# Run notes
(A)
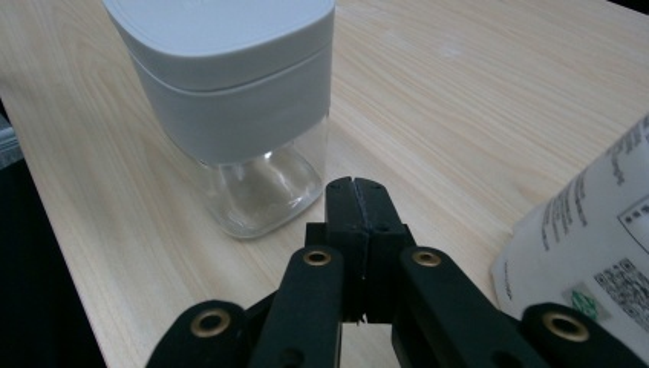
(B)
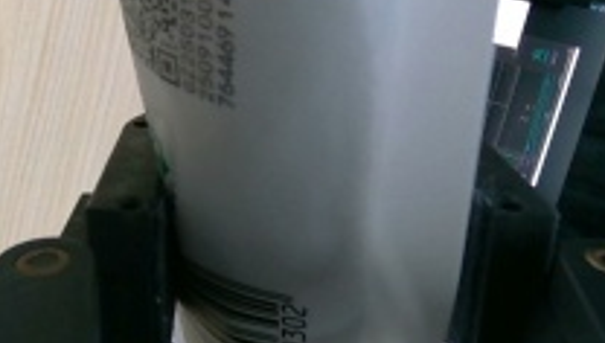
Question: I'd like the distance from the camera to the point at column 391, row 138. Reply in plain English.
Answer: Seen from the camera, the point at column 391, row 138 lies at a depth of 7 cm.

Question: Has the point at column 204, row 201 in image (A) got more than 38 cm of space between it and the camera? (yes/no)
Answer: no

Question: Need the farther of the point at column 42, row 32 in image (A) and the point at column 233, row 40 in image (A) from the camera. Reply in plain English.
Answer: Comparing the point at column 233, row 40 in image (A) and the point at column 42, row 32 in image (A), the more distant object is the point at column 42, row 32 in image (A).

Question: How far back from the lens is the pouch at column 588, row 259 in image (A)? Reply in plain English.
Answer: The pouch at column 588, row 259 in image (A) has a depth from the camera of 11 cm.

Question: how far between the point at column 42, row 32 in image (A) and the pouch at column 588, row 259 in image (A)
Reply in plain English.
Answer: The 3D distance between the point at column 42, row 32 in image (A) and the pouch at column 588, row 259 in image (A) comes to 43 cm.

